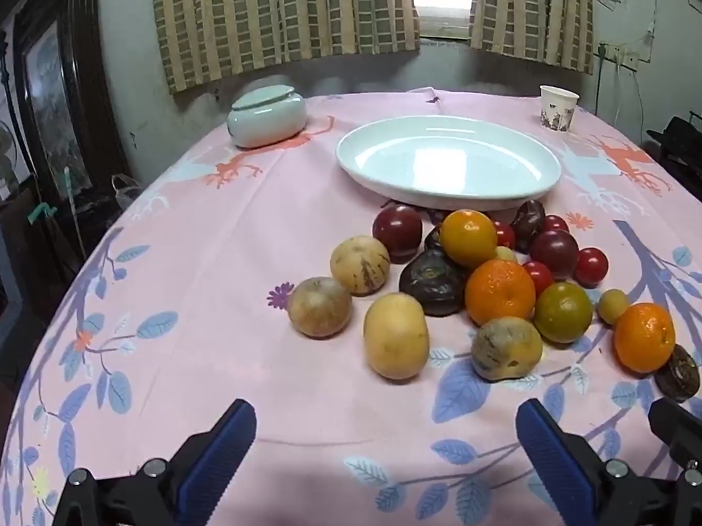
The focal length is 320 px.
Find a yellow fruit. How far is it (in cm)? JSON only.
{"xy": [395, 330], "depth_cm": 15.9}
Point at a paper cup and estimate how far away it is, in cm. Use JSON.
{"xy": [559, 102], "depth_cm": 39.7}
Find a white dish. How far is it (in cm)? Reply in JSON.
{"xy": [426, 161], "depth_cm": 35.4}
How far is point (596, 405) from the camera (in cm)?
15.8
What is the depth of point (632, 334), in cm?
15.6
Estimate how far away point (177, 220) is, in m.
0.30
